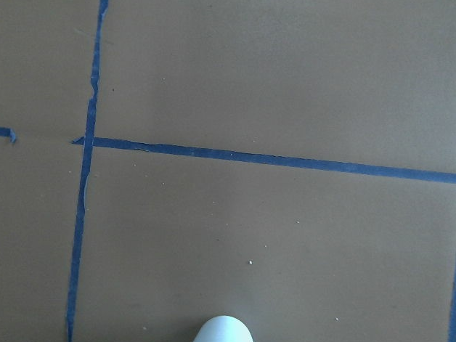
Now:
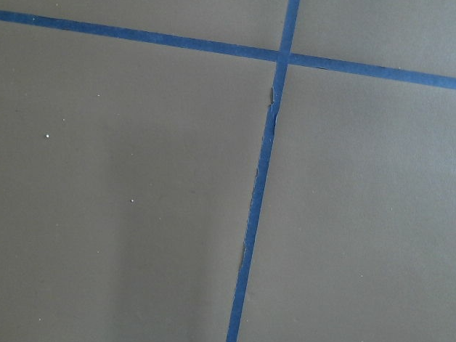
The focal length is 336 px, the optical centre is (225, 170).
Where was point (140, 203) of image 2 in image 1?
[343, 320]
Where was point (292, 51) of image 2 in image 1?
out of view
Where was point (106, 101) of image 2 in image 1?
[305, 226]
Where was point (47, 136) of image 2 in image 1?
[250, 262]
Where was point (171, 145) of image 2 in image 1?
[370, 264]
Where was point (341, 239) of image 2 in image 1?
out of view
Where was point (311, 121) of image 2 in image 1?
out of view
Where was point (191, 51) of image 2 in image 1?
[384, 177]
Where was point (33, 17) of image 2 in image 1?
[231, 153]
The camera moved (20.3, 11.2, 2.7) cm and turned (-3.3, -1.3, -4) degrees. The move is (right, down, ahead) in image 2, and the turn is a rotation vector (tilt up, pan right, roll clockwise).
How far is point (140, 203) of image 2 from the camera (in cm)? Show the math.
In image 1: (343, 320)
Lens distortion: small
Without the rotation = (343, 320) rotated by (3.3, 1.3, 4) degrees = (339, 306)
Shift in x = 339 - 140 = 199 px
Pixels from centre = 339 - 225 = 114 px
Depth = (focal length * move right - pixels from centre * move ahead) / shift = (336 * 20.3 - 114 * 2.7) / 199 = (6820.8 - 307.8) / 199 = 6513 / 199 = 32.7 cm
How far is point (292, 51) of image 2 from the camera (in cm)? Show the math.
In image 1: out of view, so can't triangulate
Depth by eye ~ 30.9 cm
